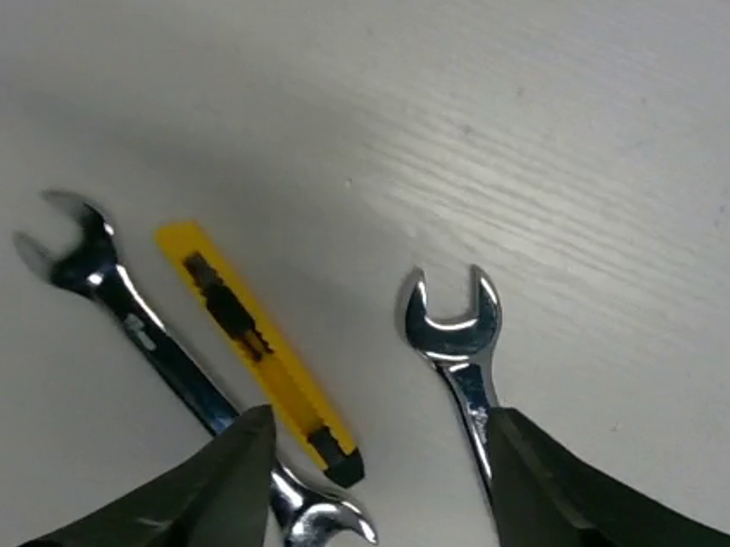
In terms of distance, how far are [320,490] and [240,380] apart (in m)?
0.05

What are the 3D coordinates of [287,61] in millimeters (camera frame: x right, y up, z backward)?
(-23, 63, -206)

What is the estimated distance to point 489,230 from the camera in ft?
0.71

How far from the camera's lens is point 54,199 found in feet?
0.69

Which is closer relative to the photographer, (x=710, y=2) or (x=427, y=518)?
(x=710, y=2)

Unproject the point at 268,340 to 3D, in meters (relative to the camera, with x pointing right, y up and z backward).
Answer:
(-0.030, -0.021, -0.215)

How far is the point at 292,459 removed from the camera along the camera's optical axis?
0.743 ft

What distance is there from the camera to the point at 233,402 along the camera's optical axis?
222 mm

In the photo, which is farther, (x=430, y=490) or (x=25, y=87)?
(x=430, y=490)

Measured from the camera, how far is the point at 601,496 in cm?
9.0

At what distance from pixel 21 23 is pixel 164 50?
0.04 metres

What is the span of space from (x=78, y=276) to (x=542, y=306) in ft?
0.48

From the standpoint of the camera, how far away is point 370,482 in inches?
8.99

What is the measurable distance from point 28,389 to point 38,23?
0.367 feet

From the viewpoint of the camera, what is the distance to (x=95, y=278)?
21.4 centimetres

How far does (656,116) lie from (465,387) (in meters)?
0.10

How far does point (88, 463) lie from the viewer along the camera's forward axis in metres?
0.22

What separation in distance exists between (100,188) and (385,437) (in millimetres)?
120

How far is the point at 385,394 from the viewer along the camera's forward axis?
0.733ft

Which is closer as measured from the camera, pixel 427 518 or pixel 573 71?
pixel 573 71

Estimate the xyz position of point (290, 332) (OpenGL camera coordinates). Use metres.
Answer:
(-0.024, -0.019, -0.219)
